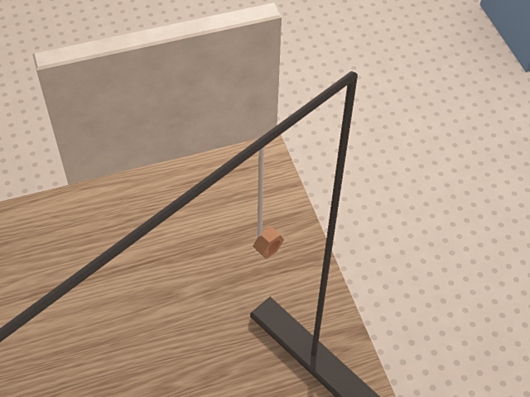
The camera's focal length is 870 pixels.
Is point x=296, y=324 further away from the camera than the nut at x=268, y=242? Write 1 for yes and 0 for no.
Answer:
1
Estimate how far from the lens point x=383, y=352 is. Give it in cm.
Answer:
Approximately 184.4 centimetres.
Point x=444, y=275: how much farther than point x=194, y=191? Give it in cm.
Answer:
Approximately 144.9 centimetres.
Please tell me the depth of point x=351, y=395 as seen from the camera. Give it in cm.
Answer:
Approximately 87.6 centimetres.
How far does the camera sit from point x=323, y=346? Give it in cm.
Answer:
Approximately 90.7 centimetres.
